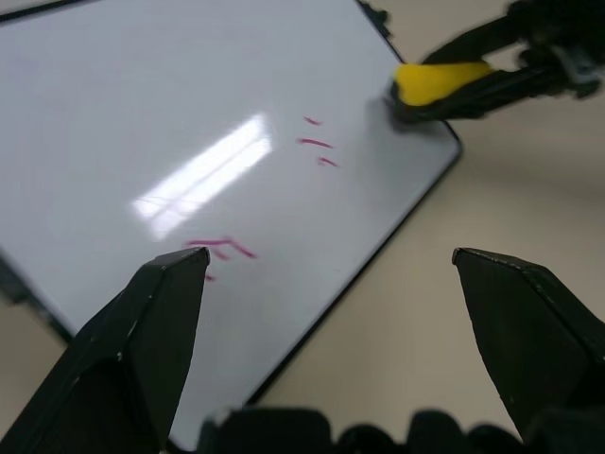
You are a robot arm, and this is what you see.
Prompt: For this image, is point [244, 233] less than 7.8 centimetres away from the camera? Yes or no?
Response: no

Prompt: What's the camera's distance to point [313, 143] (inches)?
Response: Somewhere near 8.8 inches.

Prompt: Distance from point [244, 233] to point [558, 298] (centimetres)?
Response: About 14.0 centimetres apart.

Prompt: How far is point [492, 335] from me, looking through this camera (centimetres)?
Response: It's about 8.5 centimetres away.

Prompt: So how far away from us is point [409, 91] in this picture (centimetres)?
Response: Close to 22.9 centimetres.

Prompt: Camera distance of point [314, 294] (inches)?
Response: Its depth is about 7.7 inches.

